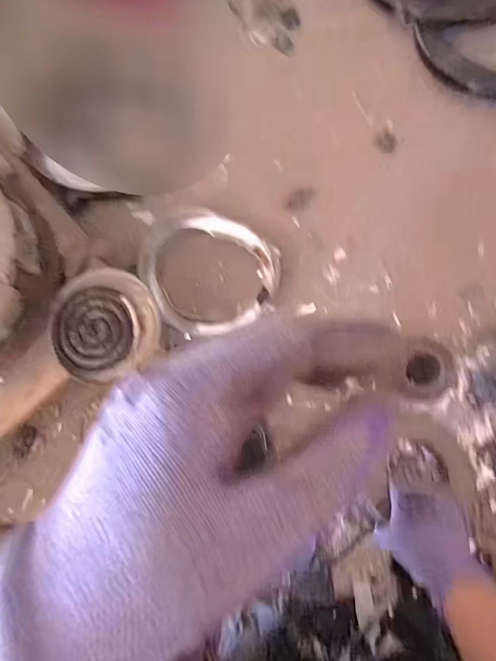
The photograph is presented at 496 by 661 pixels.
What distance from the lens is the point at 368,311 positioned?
0.606 m

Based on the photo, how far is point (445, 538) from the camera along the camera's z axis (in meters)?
0.411

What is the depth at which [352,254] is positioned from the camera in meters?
0.631

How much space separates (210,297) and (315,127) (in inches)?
12.72

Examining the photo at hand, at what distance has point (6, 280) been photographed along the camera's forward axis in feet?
1.420

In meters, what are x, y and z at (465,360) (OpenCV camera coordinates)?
(0.326, 0.044, 0.591)

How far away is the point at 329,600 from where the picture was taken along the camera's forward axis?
54.0cm

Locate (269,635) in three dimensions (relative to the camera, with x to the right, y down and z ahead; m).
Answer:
(0.029, 0.420, 0.543)

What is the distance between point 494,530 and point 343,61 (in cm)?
74.7

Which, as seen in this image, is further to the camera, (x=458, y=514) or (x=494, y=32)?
(x=494, y=32)

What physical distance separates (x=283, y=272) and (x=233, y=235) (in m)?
0.101

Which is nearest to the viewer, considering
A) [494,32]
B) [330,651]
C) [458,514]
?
[458,514]

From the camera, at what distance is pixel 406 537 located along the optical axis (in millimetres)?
432

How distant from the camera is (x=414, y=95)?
629 millimetres

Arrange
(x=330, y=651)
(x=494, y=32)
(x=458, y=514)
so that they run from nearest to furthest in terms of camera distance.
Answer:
1. (x=458, y=514)
2. (x=330, y=651)
3. (x=494, y=32)

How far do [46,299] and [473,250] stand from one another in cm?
62.5

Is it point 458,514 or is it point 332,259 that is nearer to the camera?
point 458,514

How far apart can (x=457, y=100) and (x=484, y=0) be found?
16.1 centimetres

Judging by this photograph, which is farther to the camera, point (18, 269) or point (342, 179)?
point (342, 179)

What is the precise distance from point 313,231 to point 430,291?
0.668 feet

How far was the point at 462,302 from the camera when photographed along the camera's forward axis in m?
0.606

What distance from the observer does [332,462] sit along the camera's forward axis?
0.108m

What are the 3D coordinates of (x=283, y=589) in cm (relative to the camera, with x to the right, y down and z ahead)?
(5.1, 36.8, 56.0)
